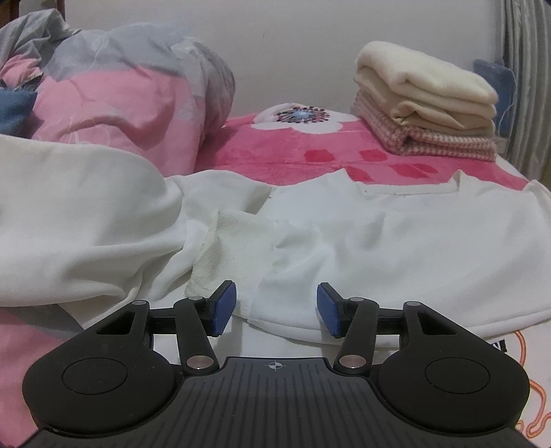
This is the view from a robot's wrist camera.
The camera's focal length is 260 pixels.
From the look of it, the spot at pixel (453, 334) is 7 cm from the camera.
A string stretched from the spot at pixel (378, 271) to the spot at pixel (464, 262) would measure 8 cm.
Of the two, the spot at pixel (464, 262) and the spot at pixel (454, 233), the farther is the spot at pixel (454, 233).
The actual distance between the spot at pixel (286, 225) and the spot at pixel (395, 252) is close to 10 cm.
In this photo, of the spot at pixel (395, 252) and the spot at pixel (286, 225), the one closer to the camera is the spot at pixel (395, 252).
The distance between the lens and the spot at pixel (378, 271) is 18 cm.
Taking depth into account, the spot at pixel (454, 233) and the spot at pixel (357, 260) are 11 cm apart.
Seen from the camera, the spot at pixel (357, 260) lies at a depth of 20 cm.
